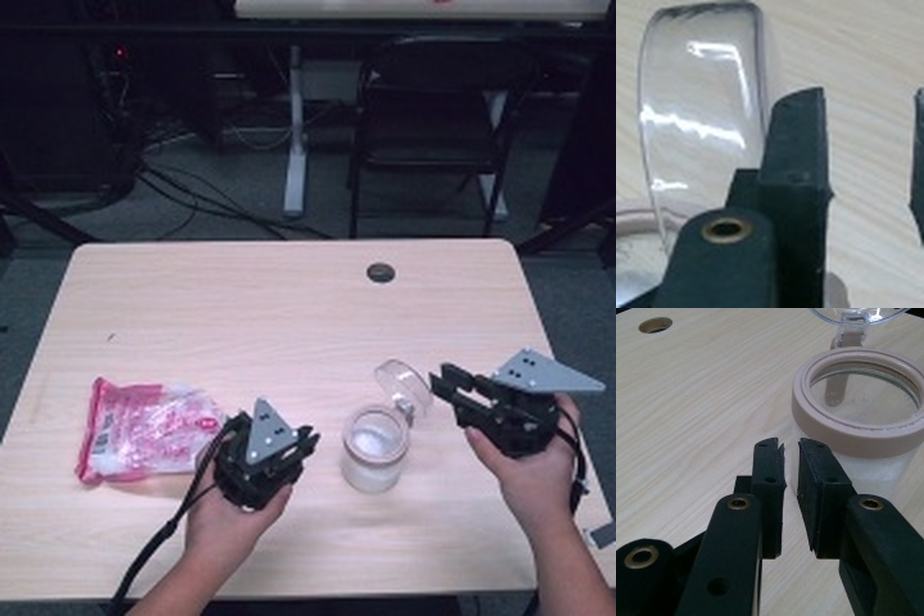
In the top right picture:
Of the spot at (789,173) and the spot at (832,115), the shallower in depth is the spot at (789,173).
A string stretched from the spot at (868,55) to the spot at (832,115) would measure 71 millimeters.
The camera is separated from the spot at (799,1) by 478 millimeters.
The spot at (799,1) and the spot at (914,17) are 94 millimeters apart.
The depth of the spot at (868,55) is 418 millimeters.
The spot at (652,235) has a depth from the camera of 209 millimeters.
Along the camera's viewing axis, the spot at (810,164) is 80 millimeters out.
